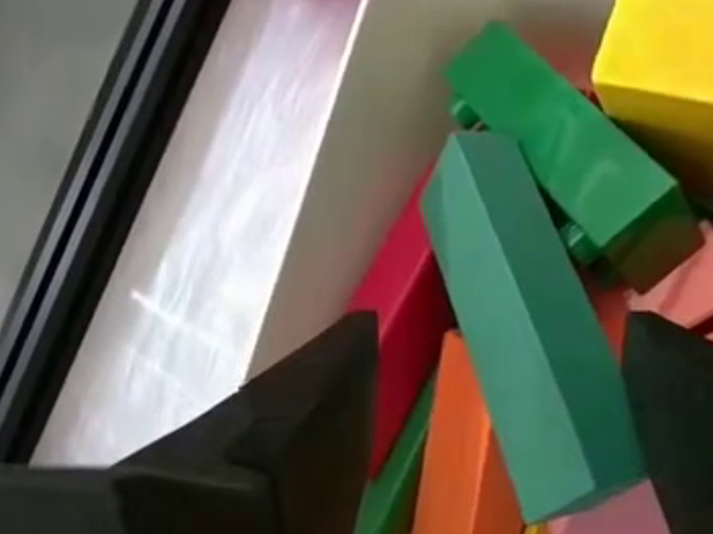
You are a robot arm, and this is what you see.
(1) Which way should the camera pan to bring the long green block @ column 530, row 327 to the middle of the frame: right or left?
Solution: right
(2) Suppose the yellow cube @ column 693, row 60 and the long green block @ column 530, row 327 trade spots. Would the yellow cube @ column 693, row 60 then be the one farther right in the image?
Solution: no
